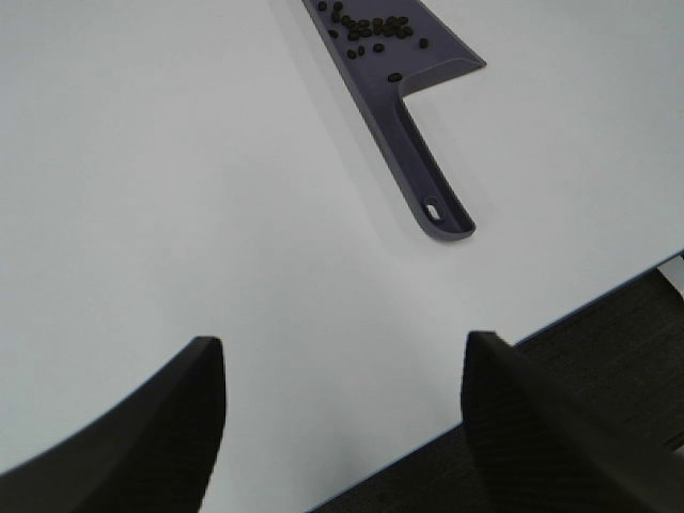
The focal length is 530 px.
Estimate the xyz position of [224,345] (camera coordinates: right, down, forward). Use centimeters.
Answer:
(-7.2, 7.0, 33.0)

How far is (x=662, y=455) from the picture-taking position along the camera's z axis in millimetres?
72

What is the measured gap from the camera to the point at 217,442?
113 mm

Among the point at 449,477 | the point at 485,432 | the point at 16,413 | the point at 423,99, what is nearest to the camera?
the point at 485,432

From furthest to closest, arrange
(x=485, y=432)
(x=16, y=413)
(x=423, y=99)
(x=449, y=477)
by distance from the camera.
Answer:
(x=449, y=477)
(x=423, y=99)
(x=16, y=413)
(x=485, y=432)

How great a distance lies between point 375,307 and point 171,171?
18.0 cm

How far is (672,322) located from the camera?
980mm

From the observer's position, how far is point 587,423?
8.1 cm

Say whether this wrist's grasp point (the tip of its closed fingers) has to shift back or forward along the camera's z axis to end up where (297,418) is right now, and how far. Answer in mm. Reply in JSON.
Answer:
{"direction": "forward", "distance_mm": 188}

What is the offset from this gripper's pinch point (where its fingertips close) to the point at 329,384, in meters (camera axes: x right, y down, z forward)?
(-0.006, 0.059, 0.195)

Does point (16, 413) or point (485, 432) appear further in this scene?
point (16, 413)

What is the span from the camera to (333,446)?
0.302 metres

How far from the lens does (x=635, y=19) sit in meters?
0.430

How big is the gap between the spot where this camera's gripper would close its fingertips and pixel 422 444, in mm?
205

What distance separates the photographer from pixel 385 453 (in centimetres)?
29.9

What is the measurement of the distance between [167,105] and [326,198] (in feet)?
0.496

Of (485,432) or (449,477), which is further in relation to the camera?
(449,477)

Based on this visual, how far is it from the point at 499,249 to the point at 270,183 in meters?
0.165

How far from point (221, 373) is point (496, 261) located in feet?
0.865

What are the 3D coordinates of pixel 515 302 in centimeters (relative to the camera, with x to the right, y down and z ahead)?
(11.0, 4.4, 33.2)

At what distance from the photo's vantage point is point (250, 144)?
395 mm

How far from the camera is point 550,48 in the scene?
0.422 m

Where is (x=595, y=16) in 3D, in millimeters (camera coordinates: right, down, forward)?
(208, -177, 434)

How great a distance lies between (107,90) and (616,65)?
0.398 meters

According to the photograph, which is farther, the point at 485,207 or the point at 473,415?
the point at 485,207

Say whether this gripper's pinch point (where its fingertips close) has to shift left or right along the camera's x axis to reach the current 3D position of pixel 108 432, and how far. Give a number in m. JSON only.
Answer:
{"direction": "left", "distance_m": 0.034}
